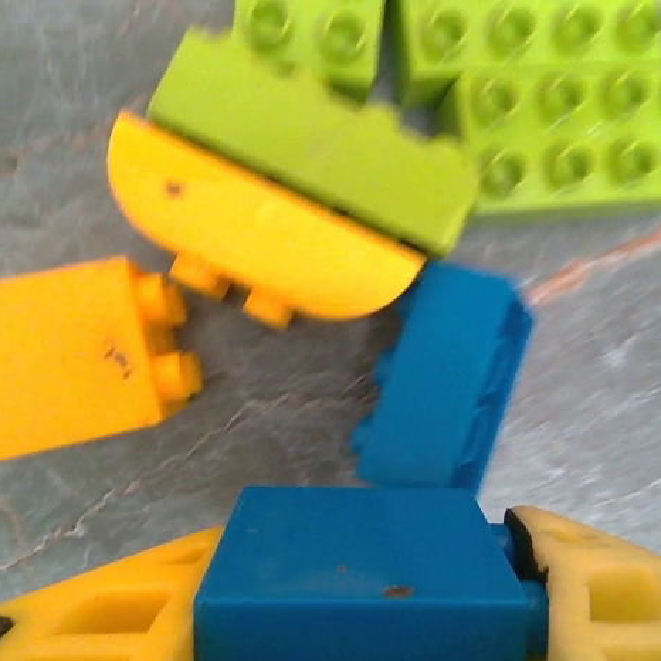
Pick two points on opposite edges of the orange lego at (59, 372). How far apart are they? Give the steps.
True span ≈ 3.1 cm
Edges: (38, 273), (75, 442)
Span in pixels = √((75 - 38)² + (442 - 273)²) = 173 px
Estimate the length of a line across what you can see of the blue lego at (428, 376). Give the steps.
True span ≈ 3.0 cm
Edges: (380, 360), (507, 404)
Span in pixels = √((507 - 380)² + (404 - 360)²) = 134 px
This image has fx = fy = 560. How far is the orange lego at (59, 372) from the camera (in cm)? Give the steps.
Depth = focal length · true span / span in pixels = 560 · 3.1 / 173 = 10.0 cm
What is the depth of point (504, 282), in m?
0.11
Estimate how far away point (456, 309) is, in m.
0.11
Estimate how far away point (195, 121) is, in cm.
10.4
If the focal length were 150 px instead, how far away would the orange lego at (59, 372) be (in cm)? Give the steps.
Depth = focal length · true span / span in pixels = 150 · 3.1 / 173 = 2.7 cm
